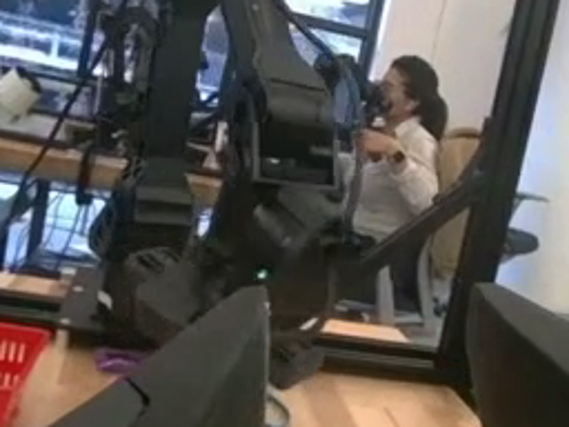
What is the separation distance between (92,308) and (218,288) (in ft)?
0.89

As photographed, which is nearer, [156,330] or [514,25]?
[156,330]

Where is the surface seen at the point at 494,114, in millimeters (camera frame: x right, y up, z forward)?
(224, 106, 758)

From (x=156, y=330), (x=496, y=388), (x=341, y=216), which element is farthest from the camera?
(x=156, y=330)

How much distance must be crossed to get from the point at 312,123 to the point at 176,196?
223 mm

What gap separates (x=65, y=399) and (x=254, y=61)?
0.31 meters

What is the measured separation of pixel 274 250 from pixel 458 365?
382mm

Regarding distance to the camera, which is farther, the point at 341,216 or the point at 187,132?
the point at 187,132

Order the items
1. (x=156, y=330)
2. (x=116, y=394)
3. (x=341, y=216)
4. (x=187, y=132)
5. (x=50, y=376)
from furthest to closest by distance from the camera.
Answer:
(x=187, y=132) > (x=50, y=376) > (x=156, y=330) > (x=341, y=216) > (x=116, y=394)

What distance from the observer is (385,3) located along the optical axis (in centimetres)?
418.1

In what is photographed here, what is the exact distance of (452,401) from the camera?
29.65 inches

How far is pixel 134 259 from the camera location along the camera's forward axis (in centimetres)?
60.6

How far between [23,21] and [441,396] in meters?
3.52

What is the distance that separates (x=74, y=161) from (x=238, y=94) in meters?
1.51

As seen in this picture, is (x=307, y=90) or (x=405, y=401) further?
(x=405, y=401)

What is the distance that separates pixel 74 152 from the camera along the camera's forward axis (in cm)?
196.6

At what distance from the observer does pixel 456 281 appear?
77.6 cm

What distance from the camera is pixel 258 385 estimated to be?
9.2cm

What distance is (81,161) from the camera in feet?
6.36

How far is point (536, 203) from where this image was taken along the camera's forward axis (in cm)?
393.0

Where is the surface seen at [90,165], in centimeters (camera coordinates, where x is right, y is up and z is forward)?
(-49.4, 12.3, 185.1)

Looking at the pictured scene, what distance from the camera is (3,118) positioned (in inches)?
84.55

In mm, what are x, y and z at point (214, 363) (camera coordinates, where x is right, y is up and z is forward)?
(-7, -16, 78)
